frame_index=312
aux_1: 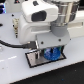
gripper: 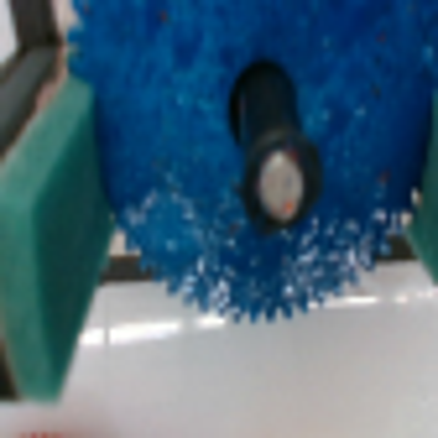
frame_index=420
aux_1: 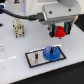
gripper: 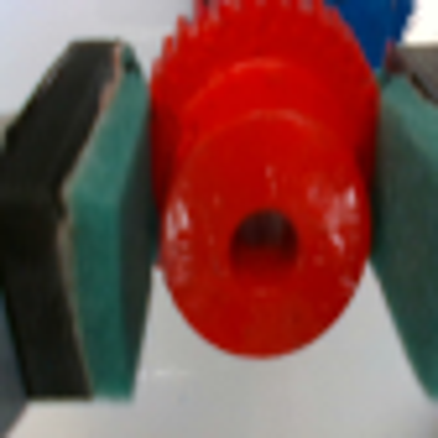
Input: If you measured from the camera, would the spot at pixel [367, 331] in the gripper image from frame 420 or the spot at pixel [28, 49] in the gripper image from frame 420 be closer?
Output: The spot at pixel [28, 49] in the gripper image from frame 420
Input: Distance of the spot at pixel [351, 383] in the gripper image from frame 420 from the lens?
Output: 37.8 centimeters
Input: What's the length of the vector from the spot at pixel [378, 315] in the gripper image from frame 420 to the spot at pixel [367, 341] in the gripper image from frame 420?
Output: 3.1 centimeters
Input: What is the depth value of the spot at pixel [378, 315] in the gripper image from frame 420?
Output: 35.1 centimeters
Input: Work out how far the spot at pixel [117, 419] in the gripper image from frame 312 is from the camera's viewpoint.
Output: 38.4 centimeters
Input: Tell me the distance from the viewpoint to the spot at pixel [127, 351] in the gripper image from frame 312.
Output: 35.6 centimeters
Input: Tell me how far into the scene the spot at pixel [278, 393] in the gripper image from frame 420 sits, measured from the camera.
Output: 37.7 centimeters
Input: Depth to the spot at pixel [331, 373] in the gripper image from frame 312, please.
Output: 35.5 centimeters
